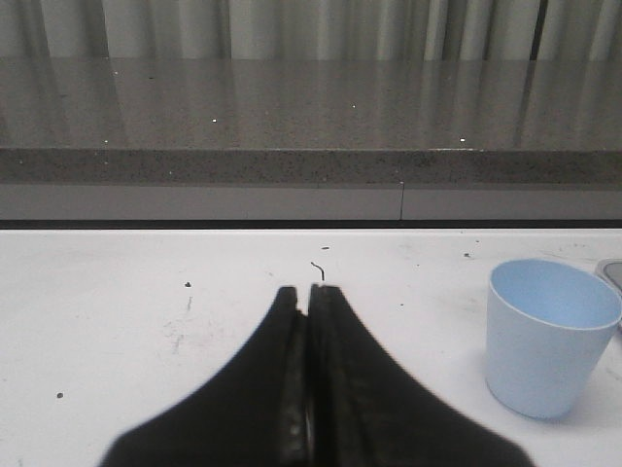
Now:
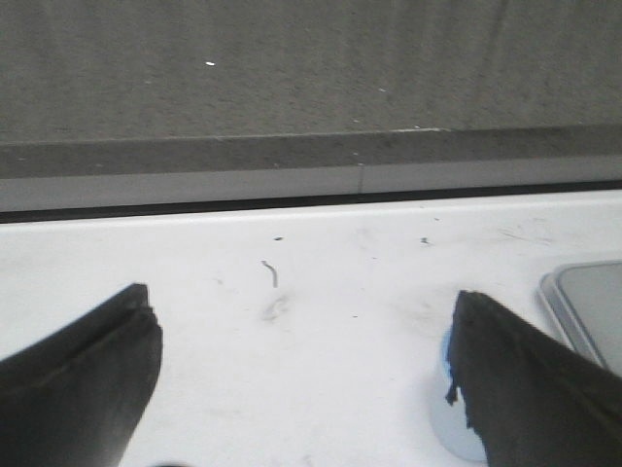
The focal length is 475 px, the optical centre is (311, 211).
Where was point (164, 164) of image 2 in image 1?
[226, 175]
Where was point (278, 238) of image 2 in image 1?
[325, 248]
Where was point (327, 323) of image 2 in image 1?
[374, 308]
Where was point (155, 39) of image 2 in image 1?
[219, 100]
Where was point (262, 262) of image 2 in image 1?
[311, 263]
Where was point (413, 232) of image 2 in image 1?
[455, 249]
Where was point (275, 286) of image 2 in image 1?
[323, 280]
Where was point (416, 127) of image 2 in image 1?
[452, 147]
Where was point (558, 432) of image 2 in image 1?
on the gripper
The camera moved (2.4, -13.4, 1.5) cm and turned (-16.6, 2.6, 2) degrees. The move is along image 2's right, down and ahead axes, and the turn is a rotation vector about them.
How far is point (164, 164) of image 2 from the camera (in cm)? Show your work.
Same point in image 1: (226, 175)
Lens distortion: small
Corrected for the turn = (226, 175) rotated by (16.6, -2.6, -2) degrees = (193, 32)
Parallax in y = 32 - 164 = -132 px
Pixels from centre = 32 - 211 = -179 px
Depth = (focal length * move down - pixels from centre * move ahead) / parallax = (475 * (-13.4) - (-179) * 1.5) / (-132) = (-6365 - (-268.5)) / (-132) = -6096.5 / (-132) = 46.2 cm
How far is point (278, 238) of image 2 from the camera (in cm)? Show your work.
Same point in image 1: (325, 248)
Lens distortion: small
Corrected for the turn = (325, 248) rotated by (16.6, -2.6, -2) degrees = (302, 109)
Parallax in y = 109 - 238 = -129 px
Pixels from centre = 109 - 211 = -102 px
Depth = (focal length * move down - pixels from centre * move ahead) / parallax = (475 * (-13.4) - (-102) * 1.5) / (-129) = (-6365 - (-153)) / (-129) = -6212 / (-129) = 48.2 cm
